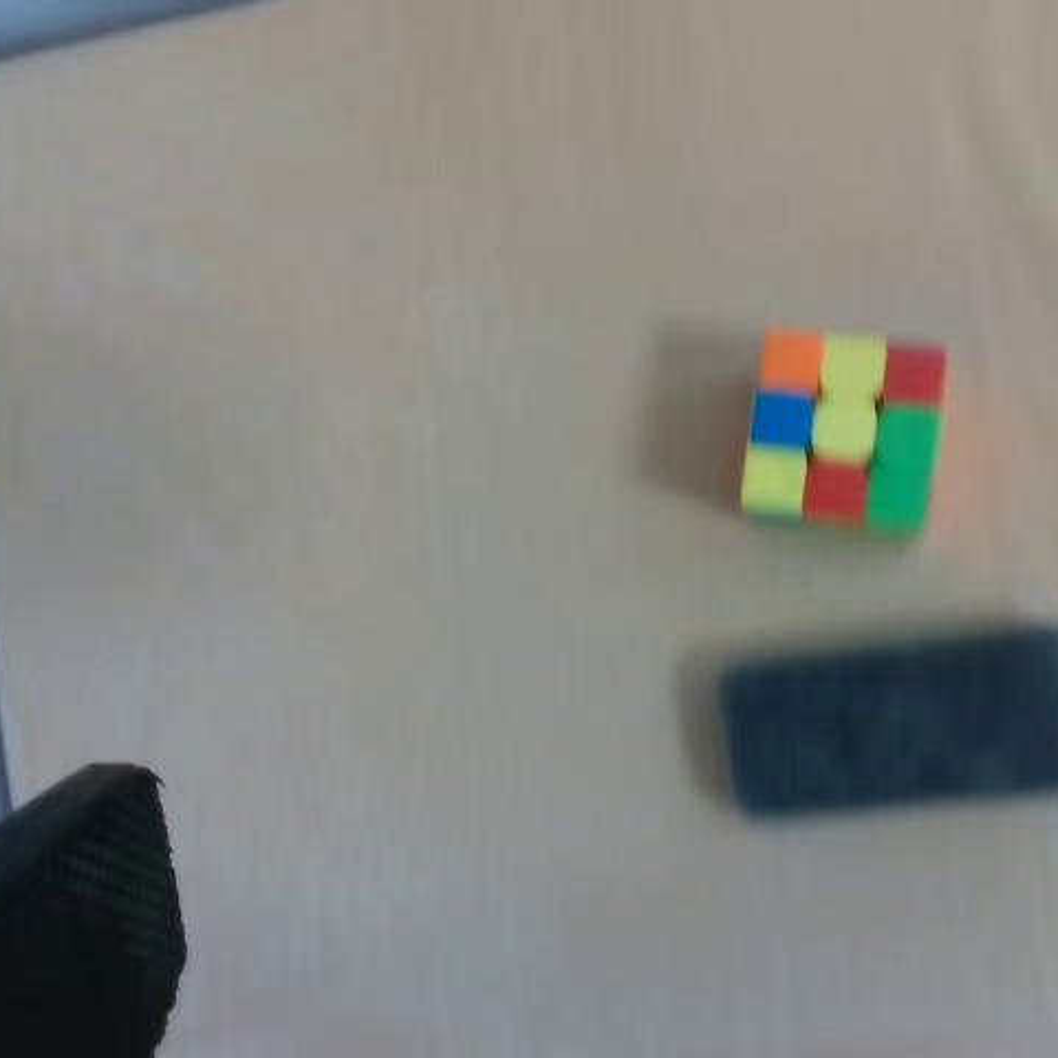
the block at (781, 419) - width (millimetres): 18
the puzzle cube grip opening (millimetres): 54
